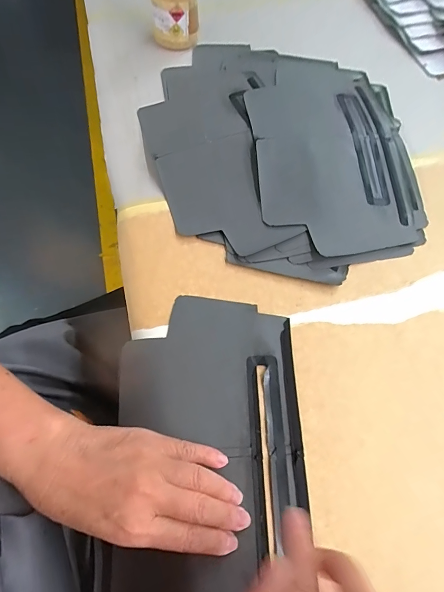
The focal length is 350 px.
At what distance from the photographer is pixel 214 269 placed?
369 millimetres

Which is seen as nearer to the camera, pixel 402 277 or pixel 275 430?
pixel 275 430

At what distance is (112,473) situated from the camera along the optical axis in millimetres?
243

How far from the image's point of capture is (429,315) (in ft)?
1.167

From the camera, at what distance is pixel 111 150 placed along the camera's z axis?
0.430 metres

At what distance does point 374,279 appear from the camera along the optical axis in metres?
0.373

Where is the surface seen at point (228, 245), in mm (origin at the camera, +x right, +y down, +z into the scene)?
(7, -54, 378)

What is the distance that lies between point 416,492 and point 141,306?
0.293 metres

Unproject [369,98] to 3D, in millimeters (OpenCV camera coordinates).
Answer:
(195, -261, 462)

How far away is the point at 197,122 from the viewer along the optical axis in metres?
0.427

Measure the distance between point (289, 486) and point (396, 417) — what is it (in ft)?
0.374

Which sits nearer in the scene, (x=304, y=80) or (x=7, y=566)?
(x=7, y=566)

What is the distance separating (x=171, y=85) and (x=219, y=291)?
1.004ft

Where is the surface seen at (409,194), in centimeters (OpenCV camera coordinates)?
(21.6, -11.6, 40.2)

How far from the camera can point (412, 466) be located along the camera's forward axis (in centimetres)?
29.9

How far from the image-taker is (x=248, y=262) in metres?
0.369

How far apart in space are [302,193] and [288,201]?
18mm

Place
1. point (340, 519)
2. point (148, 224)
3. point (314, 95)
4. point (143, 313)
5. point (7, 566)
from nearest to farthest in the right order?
1. point (7, 566)
2. point (340, 519)
3. point (143, 313)
4. point (148, 224)
5. point (314, 95)

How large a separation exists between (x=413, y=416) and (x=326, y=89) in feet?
1.316

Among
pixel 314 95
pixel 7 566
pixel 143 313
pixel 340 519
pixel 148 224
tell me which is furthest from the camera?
pixel 314 95

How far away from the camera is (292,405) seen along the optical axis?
317mm

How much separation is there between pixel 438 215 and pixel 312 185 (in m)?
0.156

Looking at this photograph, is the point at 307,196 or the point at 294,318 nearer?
the point at 294,318
